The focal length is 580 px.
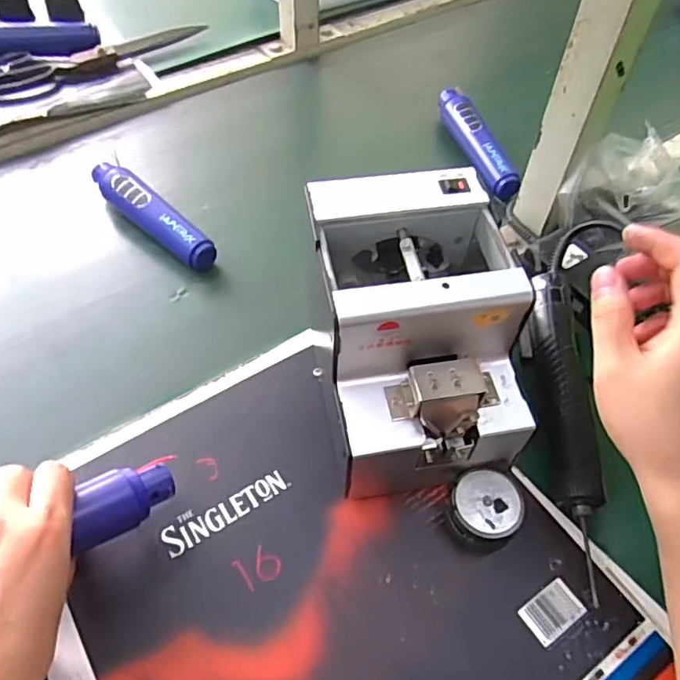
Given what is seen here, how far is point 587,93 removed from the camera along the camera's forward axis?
1.486 ft

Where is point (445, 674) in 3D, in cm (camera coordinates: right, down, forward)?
(6.5, 20.5, 35.6)

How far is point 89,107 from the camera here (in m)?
0.673

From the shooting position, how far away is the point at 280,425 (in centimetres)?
45.6

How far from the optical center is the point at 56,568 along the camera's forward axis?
307mm

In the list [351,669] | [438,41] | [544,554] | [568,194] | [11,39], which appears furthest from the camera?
[438,41]

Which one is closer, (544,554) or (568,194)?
(544,554)

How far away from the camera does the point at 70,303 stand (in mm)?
533

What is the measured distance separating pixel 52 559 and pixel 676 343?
35.1 centimetres

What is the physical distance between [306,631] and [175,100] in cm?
61.8

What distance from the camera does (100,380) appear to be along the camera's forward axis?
0.486 meters

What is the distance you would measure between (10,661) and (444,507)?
271 millimetres

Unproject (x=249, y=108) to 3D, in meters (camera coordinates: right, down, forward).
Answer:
(-0.113, -0.291, 0.729)

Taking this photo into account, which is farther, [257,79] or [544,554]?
[257,79]

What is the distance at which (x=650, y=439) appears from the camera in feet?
1.040

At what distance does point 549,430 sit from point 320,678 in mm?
231

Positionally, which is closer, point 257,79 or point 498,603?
point 498,603

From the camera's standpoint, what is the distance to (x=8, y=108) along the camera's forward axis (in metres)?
0.711

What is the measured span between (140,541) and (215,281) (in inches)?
10.09

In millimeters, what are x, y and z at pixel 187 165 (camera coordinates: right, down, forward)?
(-174, -199, 663)

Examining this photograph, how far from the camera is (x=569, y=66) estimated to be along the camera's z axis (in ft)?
1.492

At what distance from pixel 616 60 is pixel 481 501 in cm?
34.6

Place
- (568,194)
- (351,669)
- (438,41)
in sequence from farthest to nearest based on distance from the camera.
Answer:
(438,41) → (568,194) → (351,669)
